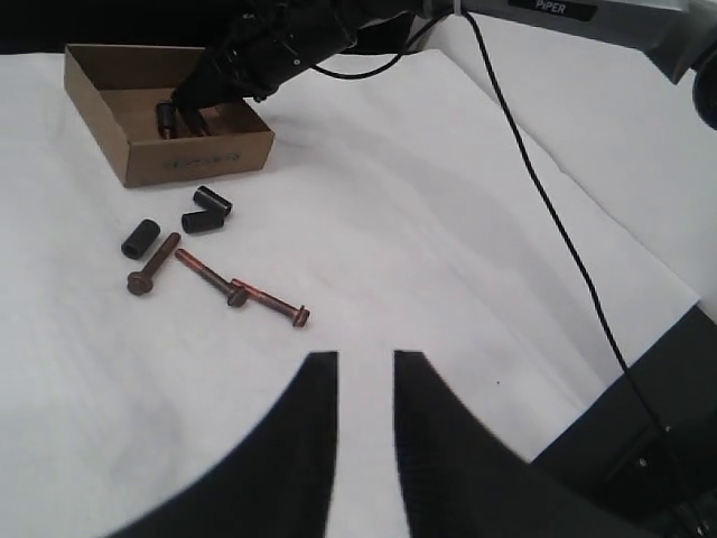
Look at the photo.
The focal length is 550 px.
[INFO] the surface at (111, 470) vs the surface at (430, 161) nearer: the surface at (111, 470)
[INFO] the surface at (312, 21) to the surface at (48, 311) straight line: 298 mm
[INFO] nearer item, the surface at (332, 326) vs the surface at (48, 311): the surface at (48, 311)
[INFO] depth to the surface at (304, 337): 451 mm
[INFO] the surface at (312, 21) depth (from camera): 458 mm
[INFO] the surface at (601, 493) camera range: 473 mm
